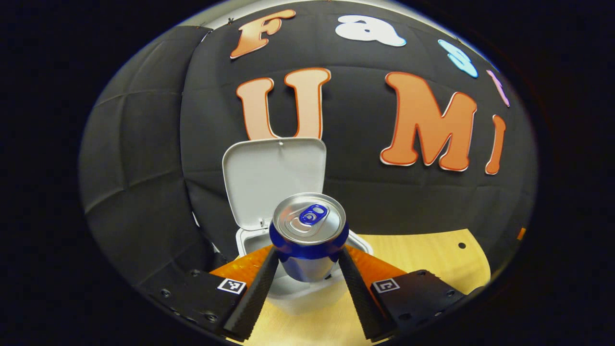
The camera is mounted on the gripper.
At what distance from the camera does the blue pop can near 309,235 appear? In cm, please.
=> 9.6 centimetres.
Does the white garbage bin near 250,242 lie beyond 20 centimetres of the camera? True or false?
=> True.
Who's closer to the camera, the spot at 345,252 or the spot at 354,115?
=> The spot at 345,252.
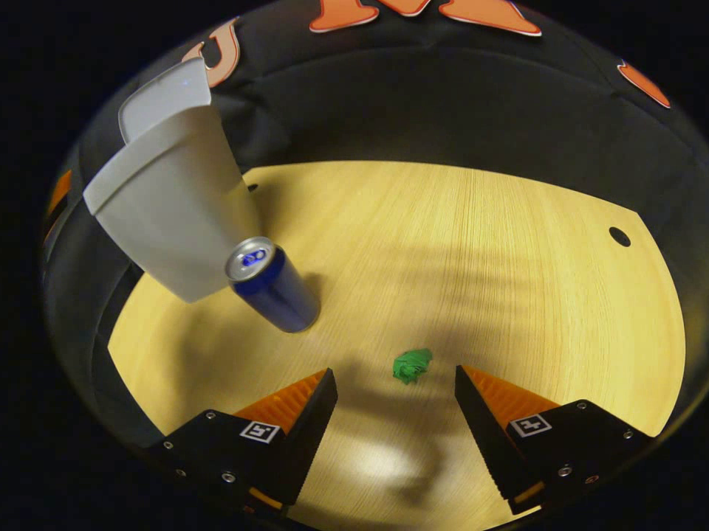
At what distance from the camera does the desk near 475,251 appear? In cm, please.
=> 28.0 centimetres.
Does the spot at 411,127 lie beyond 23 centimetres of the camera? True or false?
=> True.
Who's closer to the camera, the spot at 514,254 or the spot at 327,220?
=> The spot at 514,254.
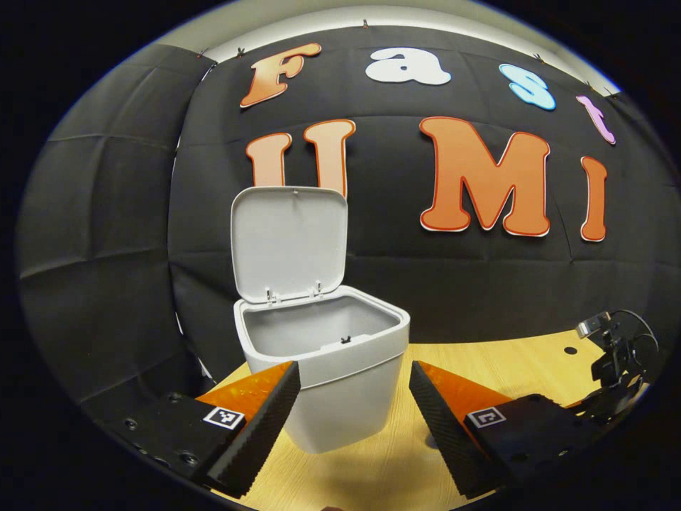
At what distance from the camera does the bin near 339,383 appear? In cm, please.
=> 22.8 centimetres.
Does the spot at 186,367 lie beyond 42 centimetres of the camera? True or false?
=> True.
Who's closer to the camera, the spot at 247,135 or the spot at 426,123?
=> The spot at 426,123.
